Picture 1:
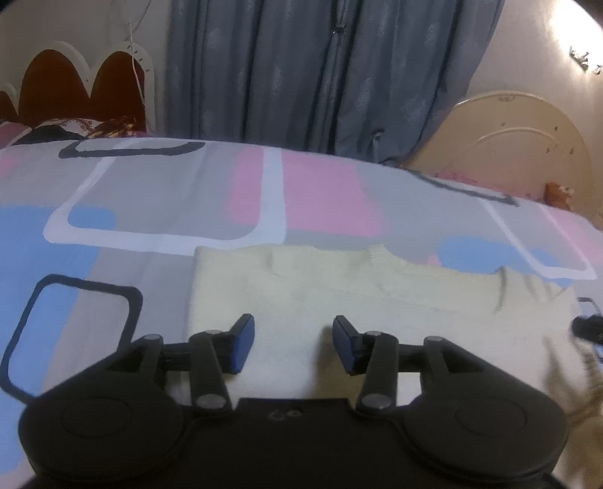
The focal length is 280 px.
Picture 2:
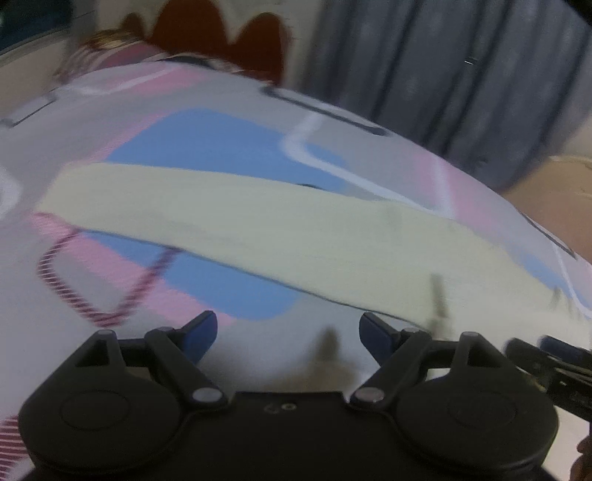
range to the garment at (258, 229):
22.0 centimeters
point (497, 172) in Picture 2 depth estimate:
98.9 centimeters
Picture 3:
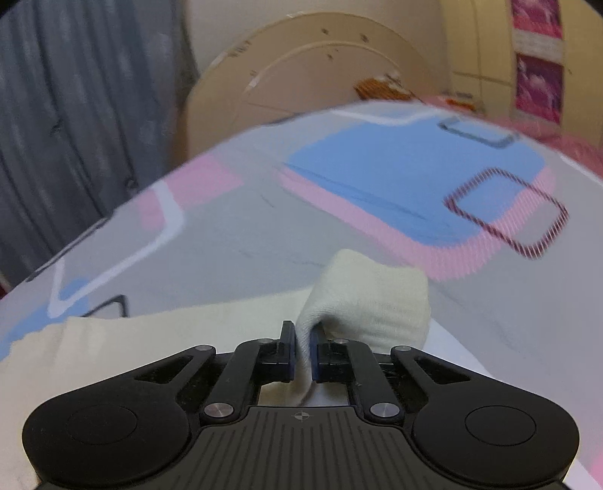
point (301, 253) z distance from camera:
23.0 centimeters
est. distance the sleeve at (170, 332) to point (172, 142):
111.7 centimeters
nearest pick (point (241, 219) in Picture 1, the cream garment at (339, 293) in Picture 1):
The cream garment at (339, 293) in Picture 1
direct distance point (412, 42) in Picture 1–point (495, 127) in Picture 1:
64.2 centimeters
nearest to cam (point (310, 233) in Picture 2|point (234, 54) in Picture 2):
Point (310, 233) in Picture 2
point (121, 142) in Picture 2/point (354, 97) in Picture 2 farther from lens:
Point (354, 97) in Picture 2
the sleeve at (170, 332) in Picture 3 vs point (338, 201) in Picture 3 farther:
Point (338, 201) in Picture 3
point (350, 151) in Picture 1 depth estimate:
112.7 centimeters
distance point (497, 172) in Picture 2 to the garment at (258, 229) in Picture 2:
131.6 centimeters
